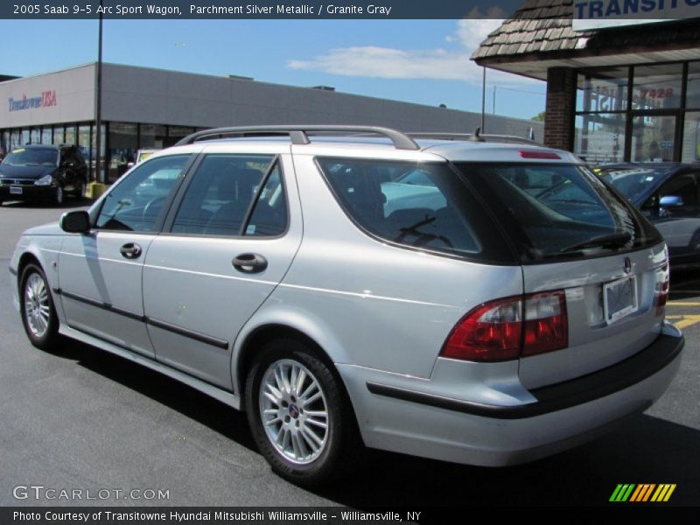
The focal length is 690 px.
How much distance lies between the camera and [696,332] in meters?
6.13

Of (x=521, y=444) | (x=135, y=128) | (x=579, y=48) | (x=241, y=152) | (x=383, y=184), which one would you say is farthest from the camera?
(x=135, y=128)

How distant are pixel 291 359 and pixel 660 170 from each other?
251 inches

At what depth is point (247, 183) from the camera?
12.4 ft

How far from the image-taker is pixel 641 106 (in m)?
12.9

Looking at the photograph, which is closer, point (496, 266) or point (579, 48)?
point (496, 266)

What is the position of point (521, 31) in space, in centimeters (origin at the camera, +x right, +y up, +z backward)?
(316, 426, -1266)

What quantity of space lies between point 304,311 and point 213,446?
1.13 m

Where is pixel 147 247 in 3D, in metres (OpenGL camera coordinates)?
(-1.22, 0.09, -4.13)

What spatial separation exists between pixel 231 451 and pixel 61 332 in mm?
2124

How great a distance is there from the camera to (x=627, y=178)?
8047mm

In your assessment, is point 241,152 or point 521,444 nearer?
point 521,444

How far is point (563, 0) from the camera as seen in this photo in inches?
480

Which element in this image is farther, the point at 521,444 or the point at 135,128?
the point at 135,128

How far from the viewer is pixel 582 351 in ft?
9.68

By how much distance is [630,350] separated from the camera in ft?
10.7

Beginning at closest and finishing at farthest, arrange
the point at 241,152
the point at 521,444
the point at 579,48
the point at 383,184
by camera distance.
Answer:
1. the point at 521,444
2. the point at 383,184
3. the point at 241,152
4. the point at 579,48

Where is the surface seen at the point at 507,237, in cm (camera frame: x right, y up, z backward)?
(65, 10, -281)

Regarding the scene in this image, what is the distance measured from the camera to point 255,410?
11.5 feet

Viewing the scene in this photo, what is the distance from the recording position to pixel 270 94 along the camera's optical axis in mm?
35312

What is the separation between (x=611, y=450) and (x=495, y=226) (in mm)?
1730

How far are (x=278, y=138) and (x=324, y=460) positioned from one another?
1800mm

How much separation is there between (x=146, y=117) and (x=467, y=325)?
30.7 m
